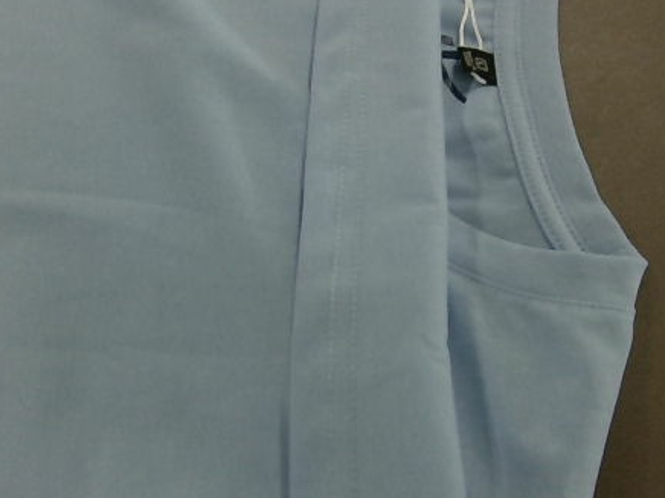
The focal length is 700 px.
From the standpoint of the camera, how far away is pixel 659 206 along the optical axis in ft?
0.77

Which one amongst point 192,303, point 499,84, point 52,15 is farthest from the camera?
point 52,15

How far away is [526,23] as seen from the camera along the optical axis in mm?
268

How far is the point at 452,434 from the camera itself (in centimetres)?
21.0

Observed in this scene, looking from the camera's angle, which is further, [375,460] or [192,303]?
[192,303]

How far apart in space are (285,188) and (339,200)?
0.065 feet

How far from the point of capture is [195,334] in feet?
0.75

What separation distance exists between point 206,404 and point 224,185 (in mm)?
76

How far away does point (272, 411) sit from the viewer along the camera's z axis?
0.716 feet

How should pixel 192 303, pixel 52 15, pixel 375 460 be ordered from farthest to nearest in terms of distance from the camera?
pixel 52 15, pixel 192 303, pixel 375 460

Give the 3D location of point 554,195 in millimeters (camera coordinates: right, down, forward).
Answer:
(77, -18, 238)

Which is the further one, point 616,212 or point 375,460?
point 616,212

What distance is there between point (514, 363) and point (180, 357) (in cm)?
10.5

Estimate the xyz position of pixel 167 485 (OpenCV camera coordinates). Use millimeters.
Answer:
(-48, 69, 213)

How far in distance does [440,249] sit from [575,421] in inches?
2.69

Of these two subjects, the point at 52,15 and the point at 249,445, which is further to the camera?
the point at 52,15

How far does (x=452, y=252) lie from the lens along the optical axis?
0.23 m

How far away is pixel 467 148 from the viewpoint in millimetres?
248

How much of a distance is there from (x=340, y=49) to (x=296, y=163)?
5.1 centimetres

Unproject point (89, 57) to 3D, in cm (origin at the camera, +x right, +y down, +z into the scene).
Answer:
(-9.3, -7.4, 27.6)

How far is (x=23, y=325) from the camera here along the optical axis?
23.6 cm

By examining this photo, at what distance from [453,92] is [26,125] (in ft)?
0.52

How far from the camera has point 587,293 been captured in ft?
0.73
